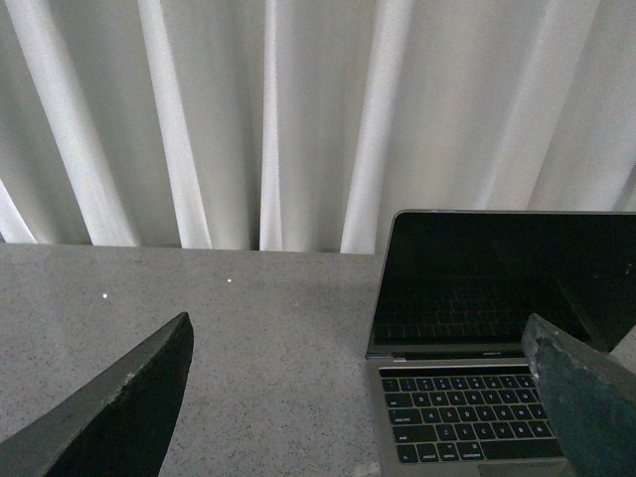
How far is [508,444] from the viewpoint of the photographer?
367 mm

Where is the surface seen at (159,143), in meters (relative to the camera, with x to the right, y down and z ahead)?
(-0.227, -0.146, 0.568)

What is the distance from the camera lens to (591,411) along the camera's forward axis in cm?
7.8

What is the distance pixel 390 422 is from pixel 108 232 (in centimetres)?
50.1

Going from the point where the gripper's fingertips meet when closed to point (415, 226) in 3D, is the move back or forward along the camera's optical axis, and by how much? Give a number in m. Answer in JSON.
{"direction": "forward", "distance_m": 0.231}

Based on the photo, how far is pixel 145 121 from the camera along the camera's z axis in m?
0.550

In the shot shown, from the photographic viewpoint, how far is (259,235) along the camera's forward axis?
63.3 centimetres

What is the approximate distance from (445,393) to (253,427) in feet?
0.659

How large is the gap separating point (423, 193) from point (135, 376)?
1.911ft

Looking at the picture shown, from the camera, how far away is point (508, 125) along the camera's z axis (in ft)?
1.716

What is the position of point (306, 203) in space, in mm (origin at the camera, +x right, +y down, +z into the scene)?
(-16, -63, 597)

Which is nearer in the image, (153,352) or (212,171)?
(153,352)

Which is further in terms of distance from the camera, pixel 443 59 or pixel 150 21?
pixel 443 59

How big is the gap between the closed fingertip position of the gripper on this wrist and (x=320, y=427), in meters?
0.326

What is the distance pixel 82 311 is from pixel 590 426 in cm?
55.9

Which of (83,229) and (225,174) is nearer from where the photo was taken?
(225,174)

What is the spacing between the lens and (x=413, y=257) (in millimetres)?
353

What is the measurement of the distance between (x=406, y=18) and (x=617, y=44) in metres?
0.269

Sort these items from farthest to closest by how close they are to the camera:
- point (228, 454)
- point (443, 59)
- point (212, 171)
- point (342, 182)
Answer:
point (342, 182), point (212, 171), point (443, 59), point (228, 454)

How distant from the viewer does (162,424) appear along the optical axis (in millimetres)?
83

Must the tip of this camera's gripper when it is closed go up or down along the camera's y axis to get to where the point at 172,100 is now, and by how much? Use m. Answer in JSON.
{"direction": "up", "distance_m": 0.198}

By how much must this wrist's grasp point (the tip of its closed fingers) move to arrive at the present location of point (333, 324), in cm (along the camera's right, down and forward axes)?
(1.2, 8.0, 40.7)

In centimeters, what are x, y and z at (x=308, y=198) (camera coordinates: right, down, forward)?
(-1.3, -7.0, 59.5)

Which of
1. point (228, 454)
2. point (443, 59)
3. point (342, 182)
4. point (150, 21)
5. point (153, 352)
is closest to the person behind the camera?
point (153, 352)

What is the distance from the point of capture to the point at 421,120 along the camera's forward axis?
544mm

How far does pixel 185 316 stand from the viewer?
0.320ft

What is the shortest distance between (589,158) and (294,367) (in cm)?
50.9
